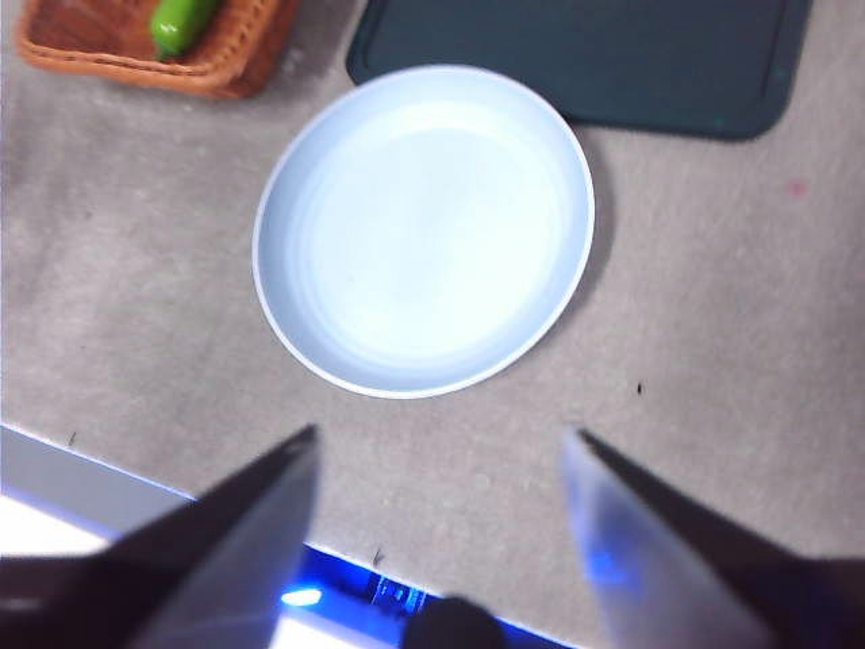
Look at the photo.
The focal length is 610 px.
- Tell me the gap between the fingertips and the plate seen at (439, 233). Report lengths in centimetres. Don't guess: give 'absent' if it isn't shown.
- approximately 25.4cm
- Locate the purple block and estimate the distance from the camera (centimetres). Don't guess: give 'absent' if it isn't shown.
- absent
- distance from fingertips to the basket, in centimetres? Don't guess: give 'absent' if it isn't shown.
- approximately 32.2cm
